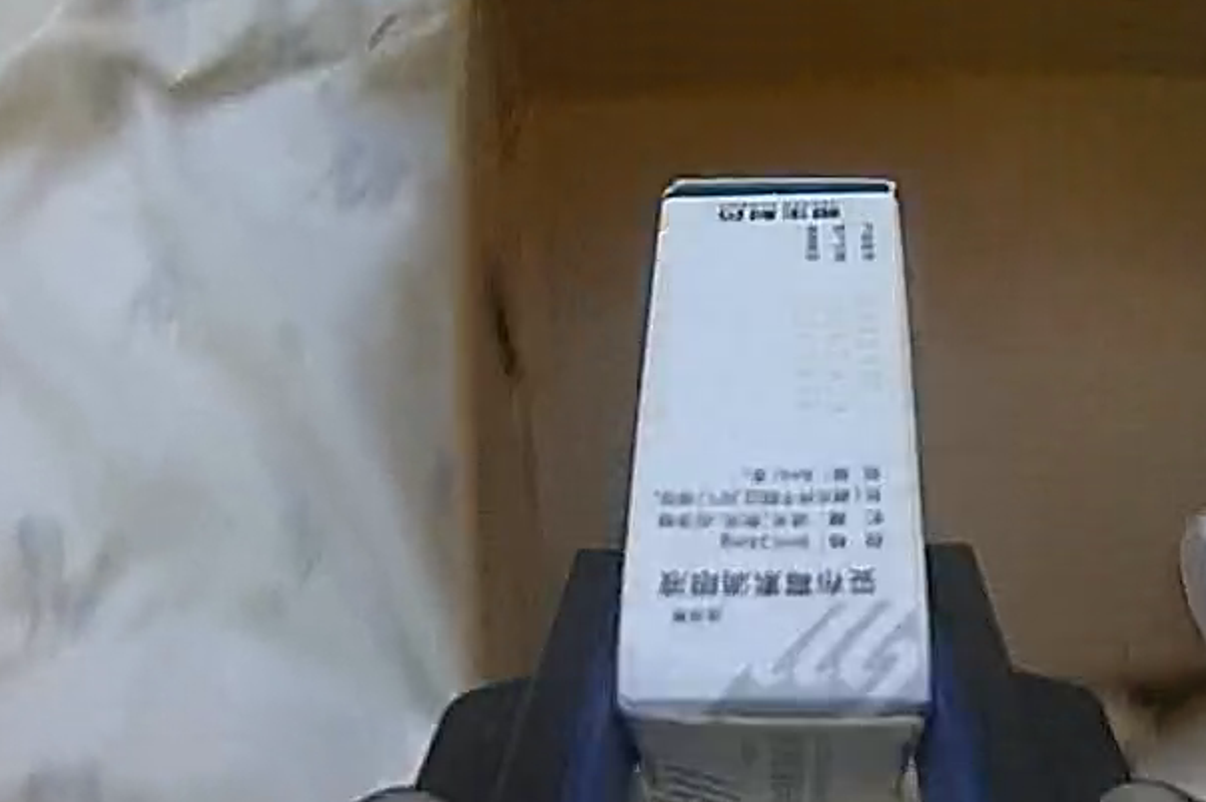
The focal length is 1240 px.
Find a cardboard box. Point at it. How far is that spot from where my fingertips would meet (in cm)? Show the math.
Where the fingertips would meet: pixel (771, 580), depth: about 13.1 cm
Cardboard box: pixel (769, 563), depth: about 10.7 cm
Forward = object depth - fingertip depth = 10.7 - 13.1 = -2.4 cm
Right of the fingertips: about 0.0 cm
Down from the fingertips: about -0.8 cm
Distance = sqrt(forward^2 + right^2 + down^2) = sqrt((-2.4)^2 + 0.0^2 + (-0.8)^2) = 2.5 cm
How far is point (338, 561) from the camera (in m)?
0.261
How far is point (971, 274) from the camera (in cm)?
32.3
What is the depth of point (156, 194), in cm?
31.2
